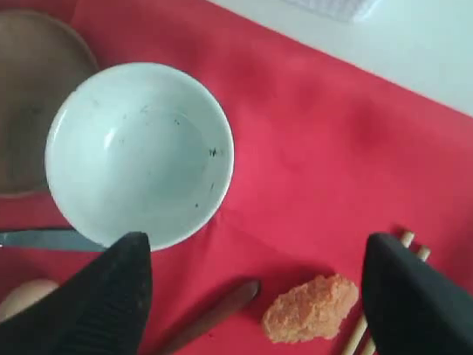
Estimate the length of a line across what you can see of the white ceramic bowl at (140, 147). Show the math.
Actual size ≈ 12.7 cm
Edge pixels: (47, 148), (233, 162)
Apparent size = √((233 − 47)² + (162 − 148)²) = 187 px
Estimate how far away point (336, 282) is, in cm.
30.7
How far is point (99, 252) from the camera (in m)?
0.338
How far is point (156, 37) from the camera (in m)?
0.342
